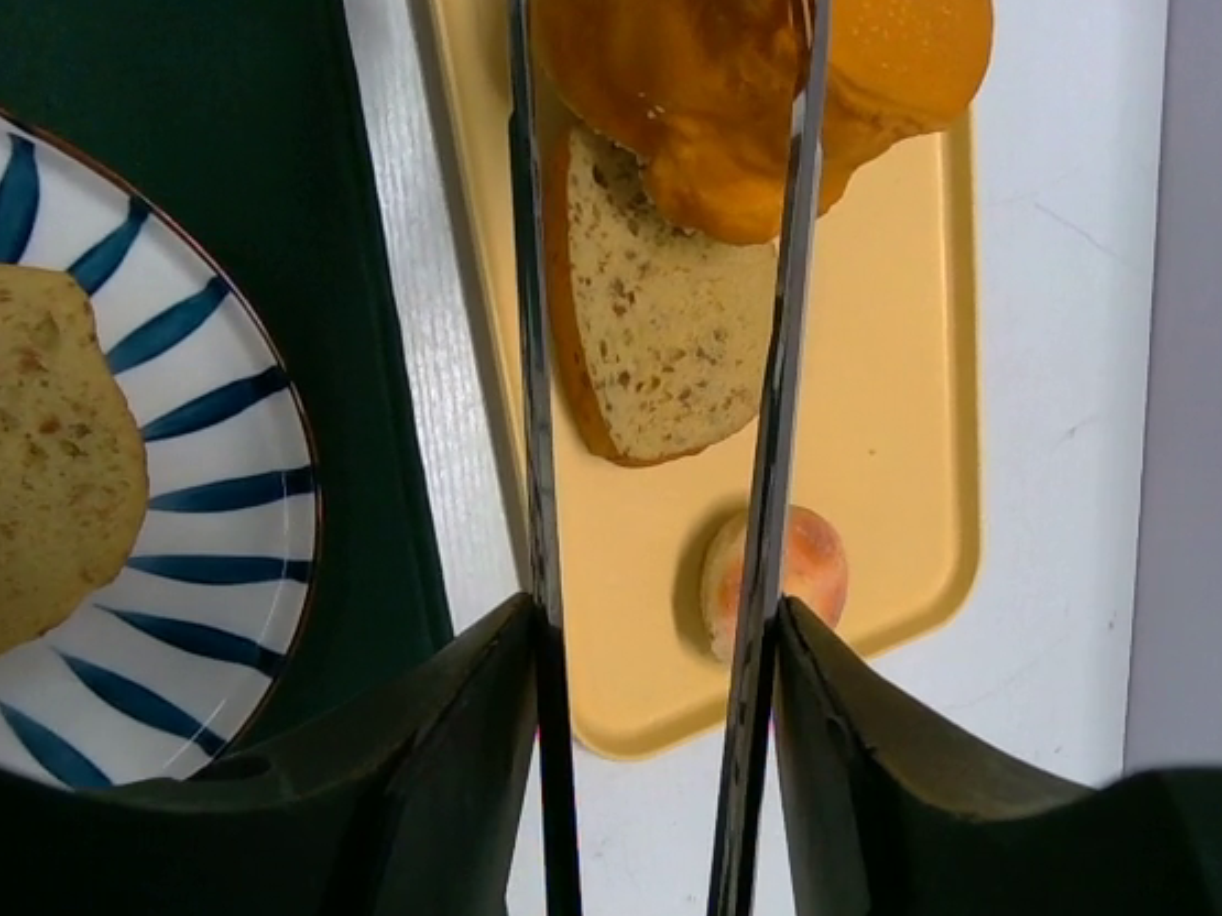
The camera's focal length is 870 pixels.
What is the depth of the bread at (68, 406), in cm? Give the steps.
Real size ≈ 7.9 cm
Edges: (68, 276), (68, 617)
Size in pixels = 617 − 276 = 341 px
Distance = focal length × real size / size in pixels = 870 × 7.9 / 341 = 20.2 cm
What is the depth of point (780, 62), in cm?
20.8
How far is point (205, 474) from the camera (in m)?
0.233
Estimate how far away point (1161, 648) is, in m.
0.522
